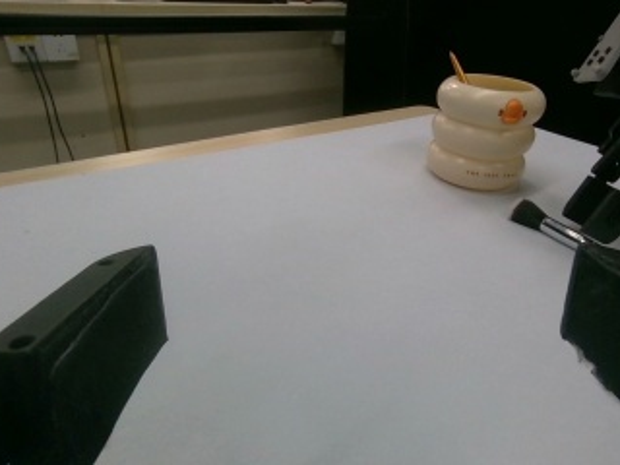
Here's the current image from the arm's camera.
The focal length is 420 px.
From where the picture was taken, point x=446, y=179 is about 0.431 meters away.
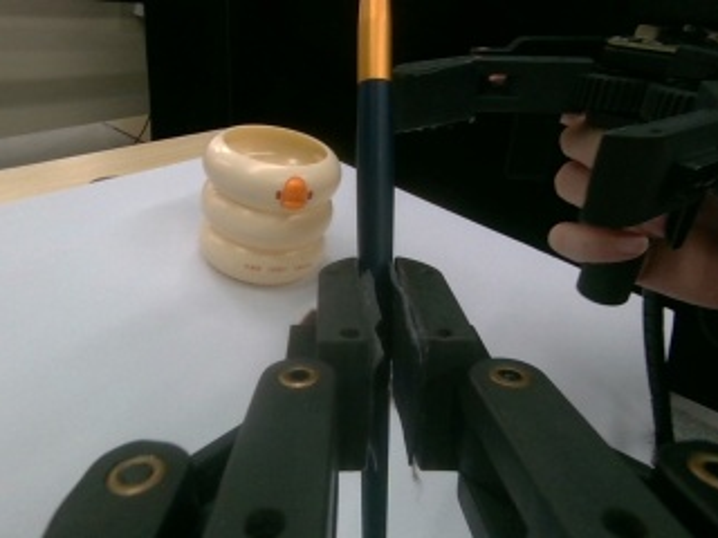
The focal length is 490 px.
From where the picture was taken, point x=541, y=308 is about 0.442 meters away.
